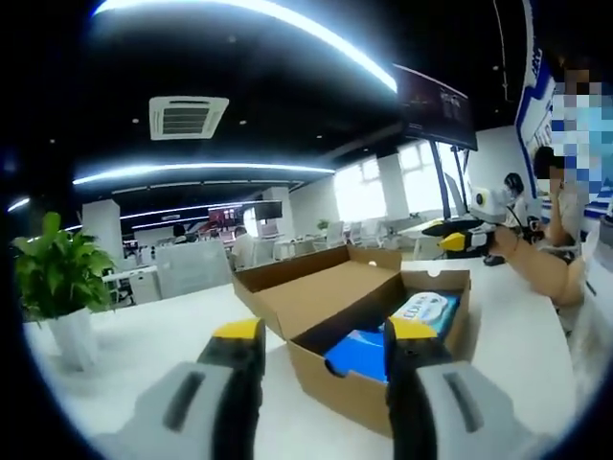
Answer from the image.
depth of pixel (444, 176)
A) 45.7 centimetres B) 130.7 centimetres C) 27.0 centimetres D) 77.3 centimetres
D
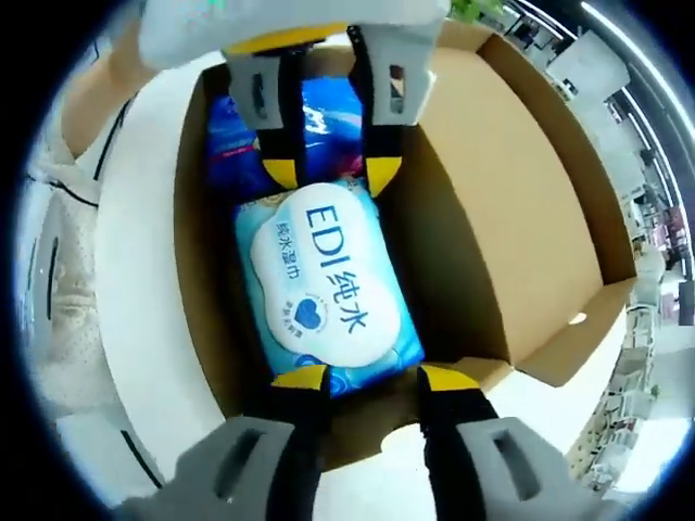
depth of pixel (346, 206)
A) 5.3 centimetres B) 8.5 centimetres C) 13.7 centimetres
C
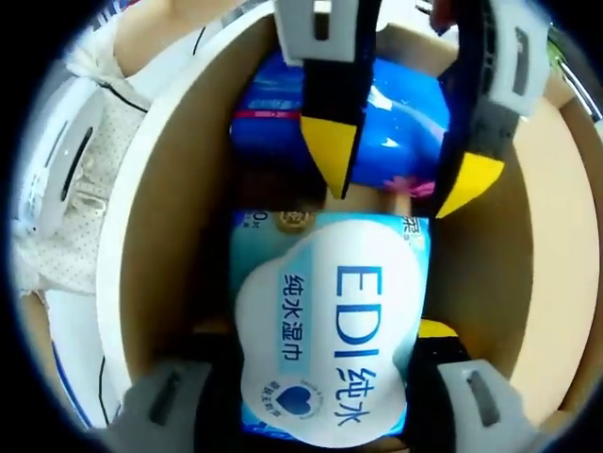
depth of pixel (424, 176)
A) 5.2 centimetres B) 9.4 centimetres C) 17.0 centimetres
B
